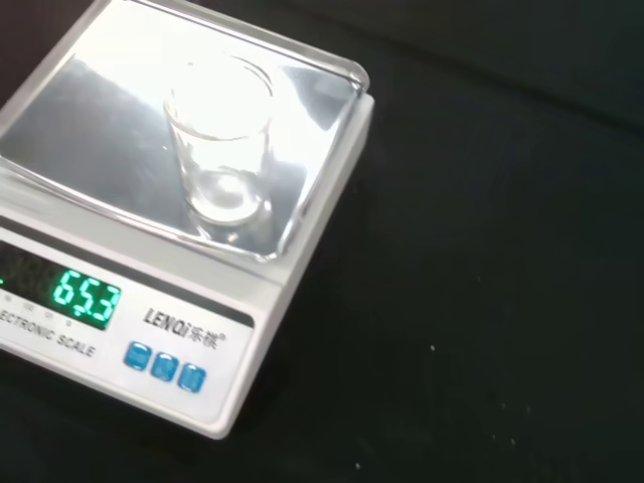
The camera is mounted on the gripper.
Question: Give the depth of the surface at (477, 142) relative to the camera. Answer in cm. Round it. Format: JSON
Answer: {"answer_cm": 48}

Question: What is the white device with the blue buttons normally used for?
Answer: Weighing things

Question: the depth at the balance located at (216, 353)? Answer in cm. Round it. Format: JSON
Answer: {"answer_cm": 34}

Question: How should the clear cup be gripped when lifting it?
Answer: Gently, by its sides, keeping it upright

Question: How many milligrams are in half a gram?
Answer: 500 milligrams

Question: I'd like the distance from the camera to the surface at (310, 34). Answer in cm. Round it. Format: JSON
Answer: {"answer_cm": 52}

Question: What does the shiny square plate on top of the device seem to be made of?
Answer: It seems to be made of polished metal, such as stainless steel.

